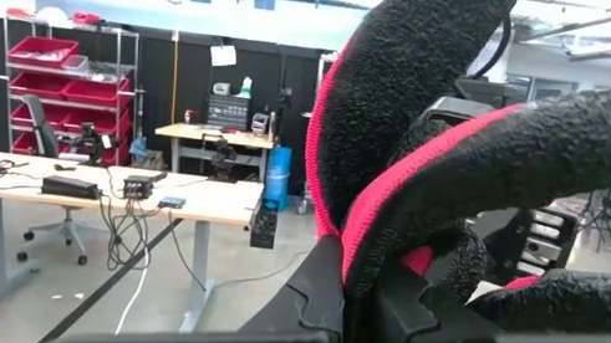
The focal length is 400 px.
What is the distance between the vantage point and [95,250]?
306.1 centimetres

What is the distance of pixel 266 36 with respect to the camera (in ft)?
16.297

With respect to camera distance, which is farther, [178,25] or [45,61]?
[178,25]

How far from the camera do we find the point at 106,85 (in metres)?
4.481

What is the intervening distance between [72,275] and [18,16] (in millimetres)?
3302

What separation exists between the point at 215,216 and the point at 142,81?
3.418 metres

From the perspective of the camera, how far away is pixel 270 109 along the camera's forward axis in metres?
4.723

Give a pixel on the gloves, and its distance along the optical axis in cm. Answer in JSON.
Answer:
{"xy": [469, 172], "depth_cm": 8.3}

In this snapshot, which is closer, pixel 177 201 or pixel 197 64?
pixel 177 201

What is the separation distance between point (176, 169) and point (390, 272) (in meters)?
4.630

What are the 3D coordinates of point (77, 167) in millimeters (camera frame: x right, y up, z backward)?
(-1323, 24, -2345)

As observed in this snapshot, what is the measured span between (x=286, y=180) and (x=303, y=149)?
43.5 cm

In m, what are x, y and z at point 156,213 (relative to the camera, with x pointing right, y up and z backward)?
(-0.698, -0.196, -1.882)

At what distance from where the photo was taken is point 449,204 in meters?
0.088

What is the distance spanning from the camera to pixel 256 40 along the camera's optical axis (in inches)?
194.02

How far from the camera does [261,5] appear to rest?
493.3 centimetres

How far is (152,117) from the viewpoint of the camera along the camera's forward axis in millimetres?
4768

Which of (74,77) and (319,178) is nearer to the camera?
(319,178)
